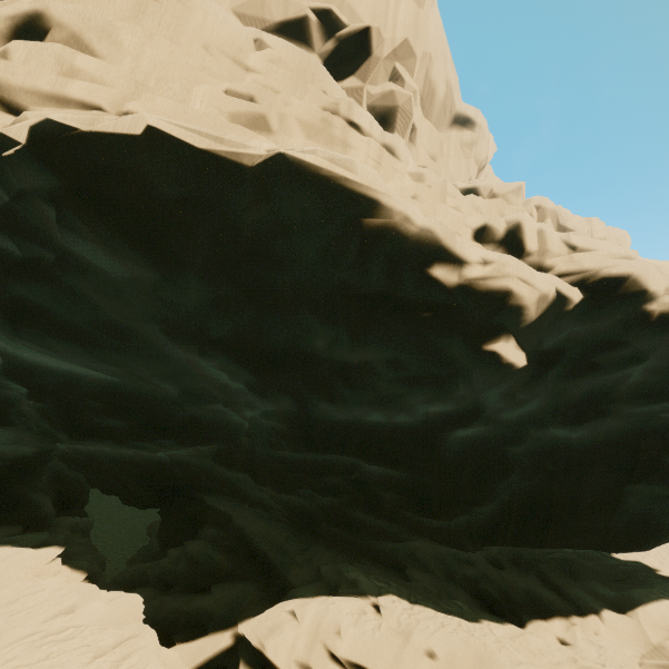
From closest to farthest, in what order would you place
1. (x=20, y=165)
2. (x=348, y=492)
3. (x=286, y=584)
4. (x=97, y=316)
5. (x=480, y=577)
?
1. (x=20, y=165)
2. (x=97, y=316)
3. (x=286, y=584)
4. (x=348, y=492)
5. (x=480, y=577)

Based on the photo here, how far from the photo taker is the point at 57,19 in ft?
21.6

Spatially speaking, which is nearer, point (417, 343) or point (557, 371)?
point (417, 343)

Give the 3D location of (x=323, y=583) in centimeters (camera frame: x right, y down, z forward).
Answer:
(-28, 655, 928)

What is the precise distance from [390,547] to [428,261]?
37.6 feet

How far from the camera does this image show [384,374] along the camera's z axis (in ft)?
24.8

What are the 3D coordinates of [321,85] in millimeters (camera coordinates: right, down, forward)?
(-388, -7522, 10871)

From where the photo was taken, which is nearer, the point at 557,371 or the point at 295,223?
the point at 295,223

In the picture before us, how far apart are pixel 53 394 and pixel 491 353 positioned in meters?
11.5

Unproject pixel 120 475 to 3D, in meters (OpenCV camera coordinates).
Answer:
(-8.79, 5.83, 14.83)

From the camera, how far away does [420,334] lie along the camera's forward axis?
6.56 meters

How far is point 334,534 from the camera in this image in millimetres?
12940

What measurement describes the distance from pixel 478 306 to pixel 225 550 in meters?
10.2

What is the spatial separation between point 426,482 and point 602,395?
501cm

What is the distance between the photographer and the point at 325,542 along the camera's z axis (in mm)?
12238

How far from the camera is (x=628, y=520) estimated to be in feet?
39.2

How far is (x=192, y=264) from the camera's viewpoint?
6197 millimetres

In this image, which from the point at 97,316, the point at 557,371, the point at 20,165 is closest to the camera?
the point at 20,165

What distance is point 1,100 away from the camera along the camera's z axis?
599 centimetres

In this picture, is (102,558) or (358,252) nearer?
(358,252)

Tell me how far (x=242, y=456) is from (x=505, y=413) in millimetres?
8009

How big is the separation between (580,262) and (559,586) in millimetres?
10401

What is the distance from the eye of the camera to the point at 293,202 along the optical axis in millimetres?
5535
